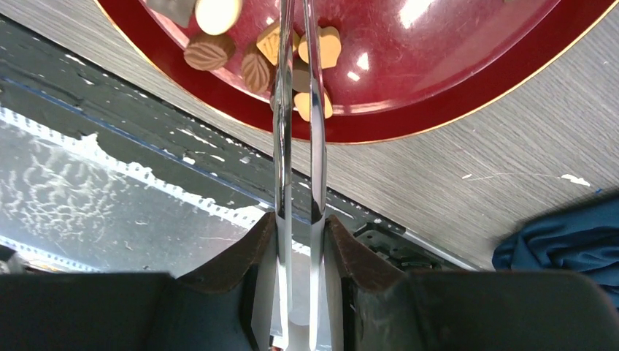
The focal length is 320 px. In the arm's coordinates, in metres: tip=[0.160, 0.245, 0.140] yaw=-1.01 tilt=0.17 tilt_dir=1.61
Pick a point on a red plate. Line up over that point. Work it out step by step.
Red plate: pixel (439, 55)
Spot straight below the gripper: (326, 84)
Offset right in the image ≈ 0.076 m
Offset up in the image ≈ 0.028 m
Image right, in the arm's axes = (cos(yaw), sin(yaw)) = (cos(-1.01), sin(-1.01)) = (0.532, -0.847)
Image up, in the arm's axes = (-sin(yaw), cos(yaw)) = (0.847, 0.532)
Move = offset right × image right + offset up × image up = 0.076 × (0.532, -0.847) + 0.028 × (0.847, 0.532) = (0.064, -0.049) m
Target = tip + move = (0.160, 0.245) + (0.064, -0.049) = (0.224, 0.196) m
Length of the move = √(0.064² + (-0.049)²) = 0.081 m
Lined up to begin with (within 0.02 m)? 0.081 ≥ 0.02, so no
